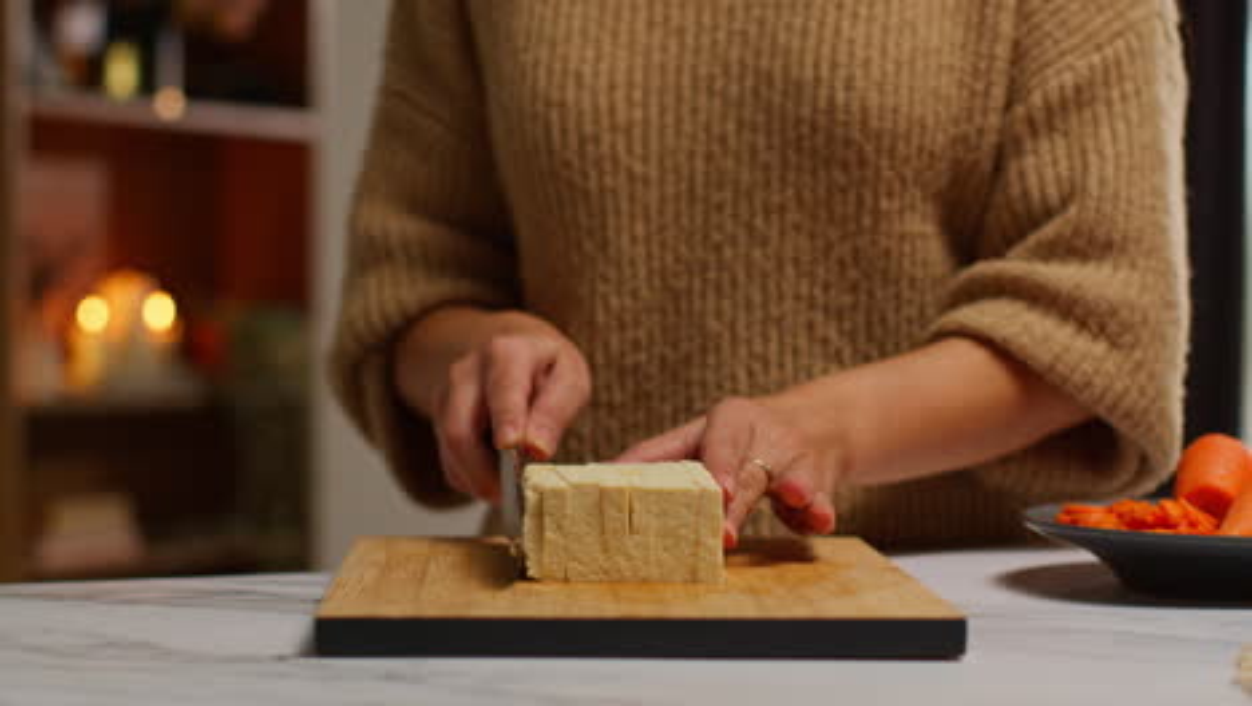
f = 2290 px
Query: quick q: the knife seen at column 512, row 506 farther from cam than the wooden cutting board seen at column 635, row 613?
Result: Yes
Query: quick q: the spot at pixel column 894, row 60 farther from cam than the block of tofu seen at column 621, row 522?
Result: Yes
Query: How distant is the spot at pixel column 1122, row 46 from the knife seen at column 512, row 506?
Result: My estimate is 47.0 centimetres.
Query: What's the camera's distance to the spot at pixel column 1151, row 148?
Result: Depth: 138.3 centimetres.
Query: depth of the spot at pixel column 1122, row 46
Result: 138.2 centimetres or so.
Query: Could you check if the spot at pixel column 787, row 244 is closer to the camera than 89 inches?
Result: Yes
